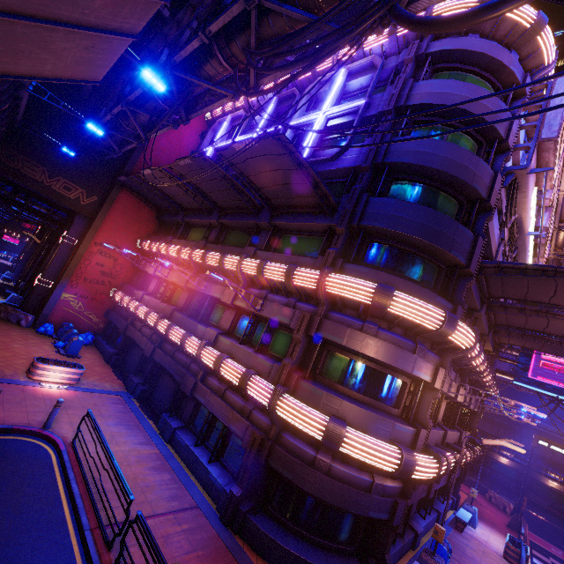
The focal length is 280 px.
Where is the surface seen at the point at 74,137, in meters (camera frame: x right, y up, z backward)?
(-16.31, 11.32, -22.16)

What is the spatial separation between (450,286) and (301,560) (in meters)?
10.4

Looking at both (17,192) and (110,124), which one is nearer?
(110,124)

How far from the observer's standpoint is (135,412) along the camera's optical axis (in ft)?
47.6

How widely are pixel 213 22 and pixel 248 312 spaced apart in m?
10.7

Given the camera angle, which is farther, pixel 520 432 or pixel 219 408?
pixel 520 432

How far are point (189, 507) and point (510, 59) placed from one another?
21.8 metres

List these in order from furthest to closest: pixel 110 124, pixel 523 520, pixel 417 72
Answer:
1. pixel 523 520
2. pixel 110 124
3. pixel 417 72

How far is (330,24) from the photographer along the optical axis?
6871 millimetres

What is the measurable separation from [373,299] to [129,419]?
12.8 m

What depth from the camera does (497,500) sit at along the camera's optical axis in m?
25.9

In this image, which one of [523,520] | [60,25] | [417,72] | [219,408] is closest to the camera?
[60,25]

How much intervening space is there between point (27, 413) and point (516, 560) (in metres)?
25.4

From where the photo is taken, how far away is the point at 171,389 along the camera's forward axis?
15391 millimetres

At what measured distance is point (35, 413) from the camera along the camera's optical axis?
1110 centimetres

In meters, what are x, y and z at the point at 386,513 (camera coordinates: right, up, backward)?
(3.44, -7.62, -9.29)

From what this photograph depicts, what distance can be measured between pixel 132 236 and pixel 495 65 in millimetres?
25771

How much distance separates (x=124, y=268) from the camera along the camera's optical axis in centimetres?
2425

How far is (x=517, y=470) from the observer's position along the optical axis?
3869cm

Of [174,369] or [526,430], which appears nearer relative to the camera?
[174,369]

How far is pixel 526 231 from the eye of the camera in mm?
15203

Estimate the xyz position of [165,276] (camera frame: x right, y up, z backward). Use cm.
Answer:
(-809, 40, -1953)

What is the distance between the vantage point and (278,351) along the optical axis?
12172 millimetres
